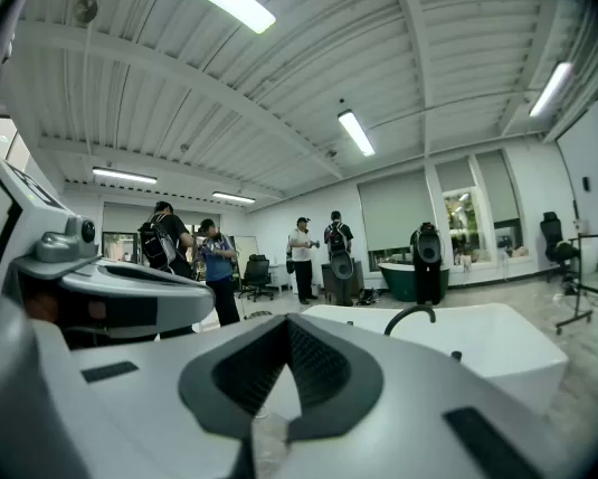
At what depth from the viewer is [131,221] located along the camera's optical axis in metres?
3.114

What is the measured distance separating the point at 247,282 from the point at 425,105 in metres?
4.825

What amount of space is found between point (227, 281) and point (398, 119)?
3.161 m

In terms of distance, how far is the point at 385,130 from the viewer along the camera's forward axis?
2.334m

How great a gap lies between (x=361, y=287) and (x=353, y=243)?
1.022m

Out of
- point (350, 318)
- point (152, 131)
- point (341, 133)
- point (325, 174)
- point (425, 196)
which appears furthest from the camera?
point (325, 174)

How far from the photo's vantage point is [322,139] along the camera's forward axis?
2535 millimetres

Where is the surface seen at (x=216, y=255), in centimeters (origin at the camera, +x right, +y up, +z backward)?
(-104.6, -21.6, -200.2)

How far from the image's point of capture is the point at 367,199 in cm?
376.3

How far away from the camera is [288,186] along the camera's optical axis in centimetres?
437.6

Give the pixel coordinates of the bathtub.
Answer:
(500,339)

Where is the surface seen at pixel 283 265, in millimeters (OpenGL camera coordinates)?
(-434, -739, -4690)

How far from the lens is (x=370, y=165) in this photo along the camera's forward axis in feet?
11.051

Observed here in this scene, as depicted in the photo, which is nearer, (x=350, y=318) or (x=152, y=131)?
(x=350, y=318)

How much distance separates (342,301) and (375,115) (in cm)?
308.0

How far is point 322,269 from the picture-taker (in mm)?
3666

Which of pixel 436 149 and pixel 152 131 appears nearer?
pixel 152 131

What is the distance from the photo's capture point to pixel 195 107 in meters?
1.479
